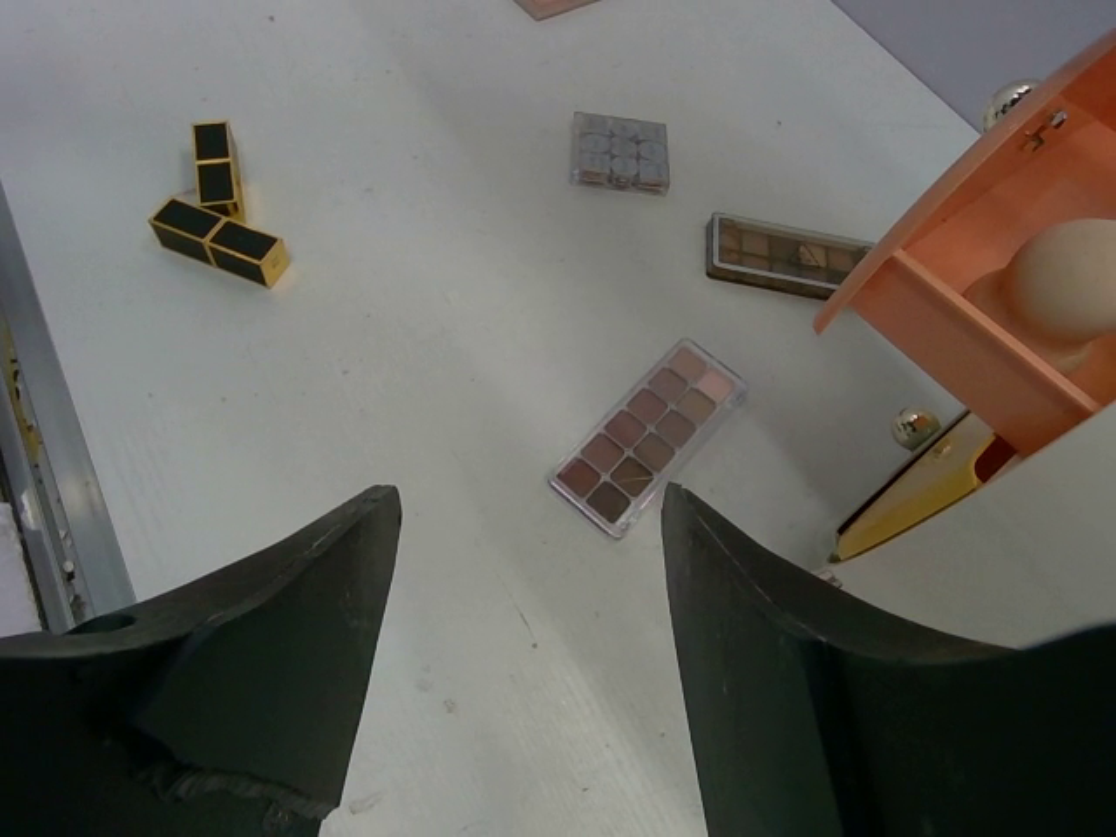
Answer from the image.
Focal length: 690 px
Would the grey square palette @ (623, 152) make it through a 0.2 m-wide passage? yes
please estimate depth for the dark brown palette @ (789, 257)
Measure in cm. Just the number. 46.9
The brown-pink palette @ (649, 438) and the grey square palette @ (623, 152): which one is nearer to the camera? brown-pink palette
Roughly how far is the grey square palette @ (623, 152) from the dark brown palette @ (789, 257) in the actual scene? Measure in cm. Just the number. 14.0
